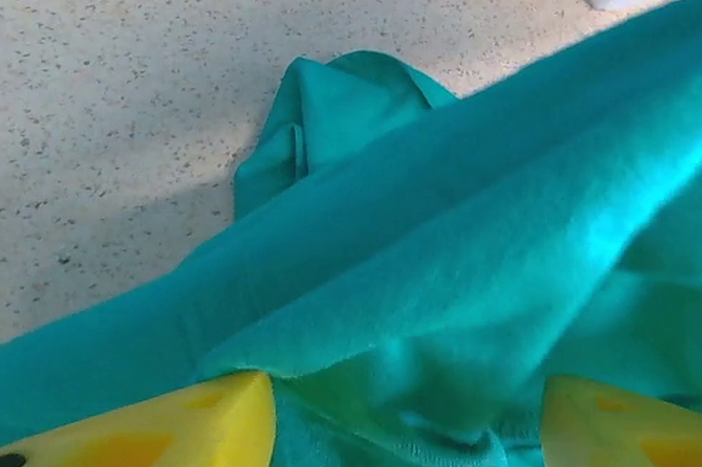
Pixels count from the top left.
<question>How much should the claw move across and up or down to aim at the cloth @ (x=466, y=267), in metres? Answer in a sentence.</question>
<answer>The gripper is lined up with the cloth @ (x=466, y=267) once it moves 0.008 metres to the right and 0.033 metres up.</answer>
